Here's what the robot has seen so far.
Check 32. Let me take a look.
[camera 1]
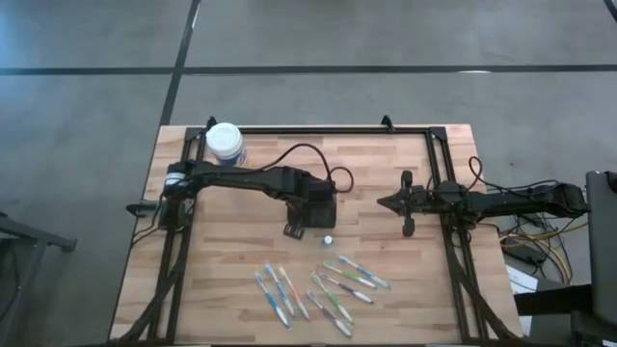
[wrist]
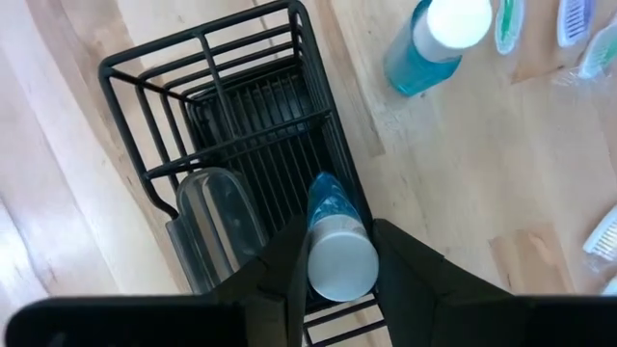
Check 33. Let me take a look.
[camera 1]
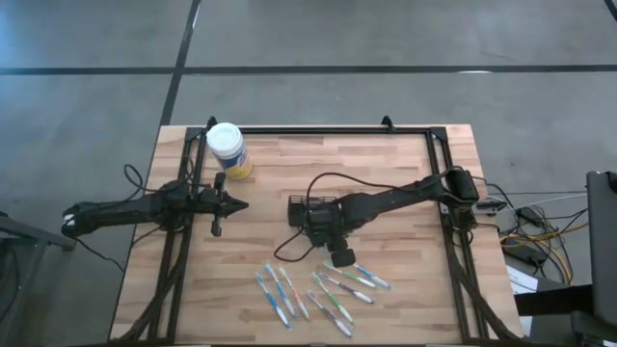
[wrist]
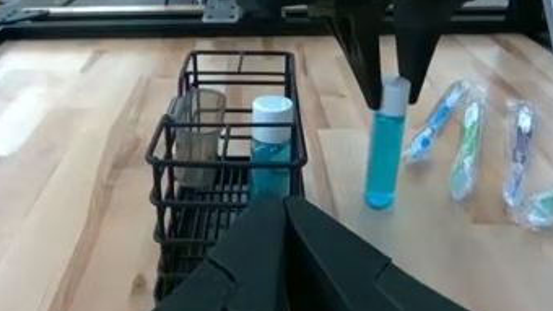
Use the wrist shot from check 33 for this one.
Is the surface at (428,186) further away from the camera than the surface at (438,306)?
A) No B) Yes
B
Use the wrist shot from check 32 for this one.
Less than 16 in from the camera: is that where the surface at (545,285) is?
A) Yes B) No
A
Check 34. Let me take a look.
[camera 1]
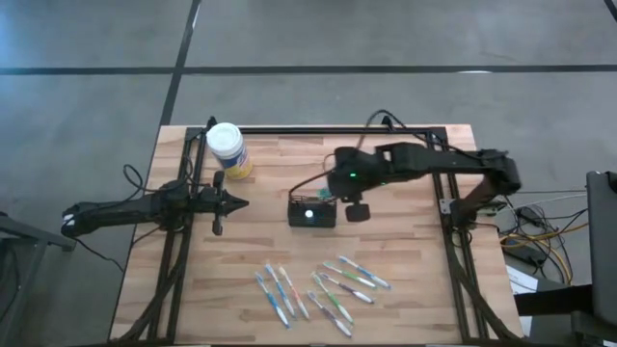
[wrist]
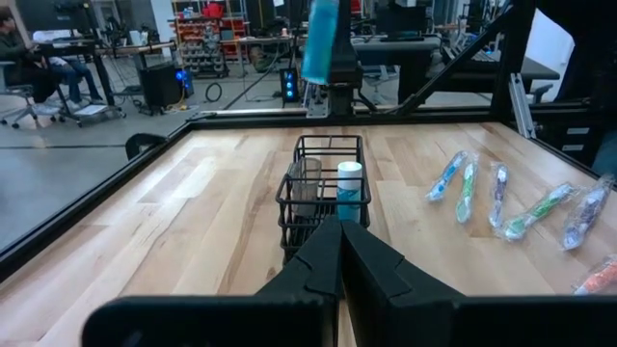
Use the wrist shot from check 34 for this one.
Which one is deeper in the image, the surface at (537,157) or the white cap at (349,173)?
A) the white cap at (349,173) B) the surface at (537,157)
B
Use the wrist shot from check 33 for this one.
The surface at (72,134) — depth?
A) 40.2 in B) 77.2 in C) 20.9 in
C
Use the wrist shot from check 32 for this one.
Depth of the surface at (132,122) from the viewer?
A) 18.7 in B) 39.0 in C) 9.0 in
C
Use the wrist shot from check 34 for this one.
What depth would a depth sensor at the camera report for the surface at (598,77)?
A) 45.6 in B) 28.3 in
B
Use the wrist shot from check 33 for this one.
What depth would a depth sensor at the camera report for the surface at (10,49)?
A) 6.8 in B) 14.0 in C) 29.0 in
C
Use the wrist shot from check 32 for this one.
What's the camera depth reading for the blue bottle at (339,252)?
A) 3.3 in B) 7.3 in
A
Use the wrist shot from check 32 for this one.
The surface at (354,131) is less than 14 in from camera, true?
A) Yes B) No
A
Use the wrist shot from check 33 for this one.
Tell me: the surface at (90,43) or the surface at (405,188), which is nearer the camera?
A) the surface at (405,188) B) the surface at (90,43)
A
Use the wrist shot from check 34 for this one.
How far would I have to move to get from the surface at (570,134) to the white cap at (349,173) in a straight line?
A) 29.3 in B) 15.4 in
A
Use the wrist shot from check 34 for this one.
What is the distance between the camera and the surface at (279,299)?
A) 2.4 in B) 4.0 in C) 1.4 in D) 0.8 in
C
